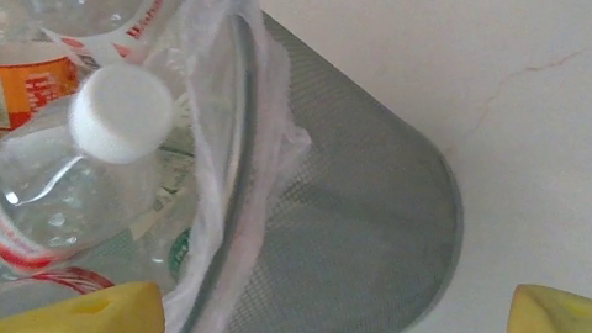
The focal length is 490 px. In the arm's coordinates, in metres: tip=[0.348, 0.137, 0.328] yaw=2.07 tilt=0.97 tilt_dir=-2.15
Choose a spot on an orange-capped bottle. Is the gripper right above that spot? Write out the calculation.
Orange-capped bottle: at (20, 70)
Spot straight below the gripper: (587, 306)
Error right in the image: about -0.223 m
Error up in the image: about 0.122 m
Image right, in the arm's axes = (cos(yaw), sin(yaw)) = (cos(2.07), sin(2.07)) = (-0.479, 0.878)
Image up, in the arm's axes = (-sin(yaw), cos(yaw)) = (-0.878, -0.479)
Move = error right * image right + error up * image up = -0.223 * (-0.479, 0.878) + 0.122 * (-0.878, -0.479) = (0.000, -0.254) m
Goal = tip + move = (0.348, 0.137) + (0.000, -0.254) = (0.348, -0.117) m
Distance to move = sqrt(0.000^2 + (-0.254)^2) = 0.254 m
Lined up (within 0.02 m)? 0.254 >= 0.02, so no
